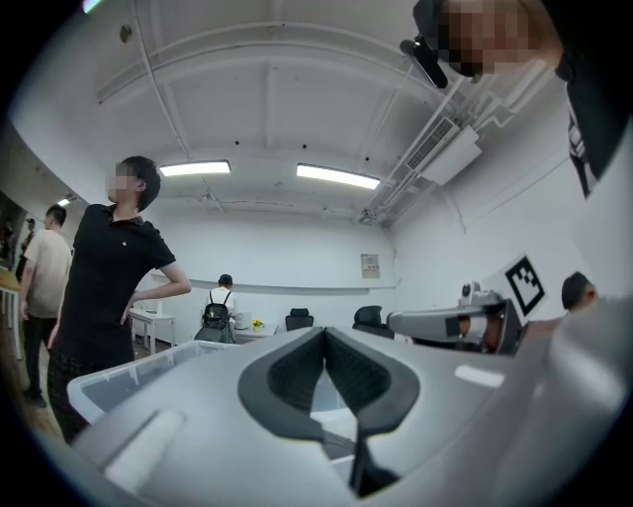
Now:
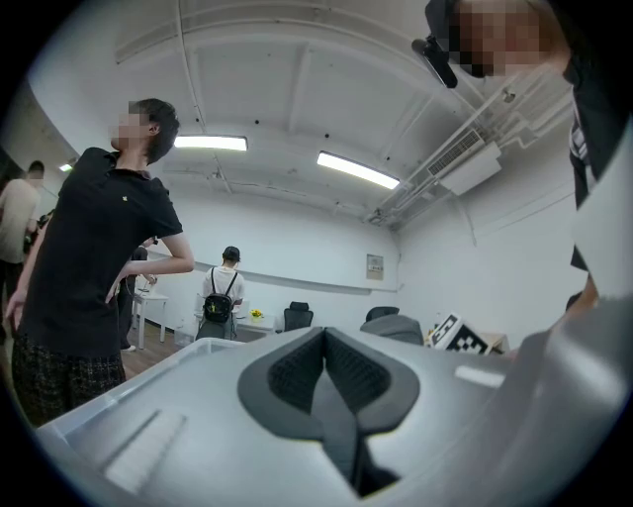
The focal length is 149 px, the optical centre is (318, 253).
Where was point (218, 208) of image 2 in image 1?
[212, 227]
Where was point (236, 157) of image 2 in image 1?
[223, 179]
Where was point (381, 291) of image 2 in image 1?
[379, 289]
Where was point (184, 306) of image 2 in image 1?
[191, 324]
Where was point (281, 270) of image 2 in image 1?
[278, 280]
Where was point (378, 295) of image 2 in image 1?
[376, 293]
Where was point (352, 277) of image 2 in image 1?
[348, 278]
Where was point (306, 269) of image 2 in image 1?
[302, 276]
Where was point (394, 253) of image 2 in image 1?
[388, 250]
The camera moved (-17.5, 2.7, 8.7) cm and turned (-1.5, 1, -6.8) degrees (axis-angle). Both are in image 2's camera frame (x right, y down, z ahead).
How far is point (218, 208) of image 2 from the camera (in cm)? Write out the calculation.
Same point in image 1: (212, 227)
Lens distortion: too large to triangulate
Depth by eye ≈ 263.8 cm
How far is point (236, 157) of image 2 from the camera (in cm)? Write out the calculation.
Same point in image 1: (223, 179)
Lens distortion: too large to triangulate
Depth by eye ≈ 218.1 cm
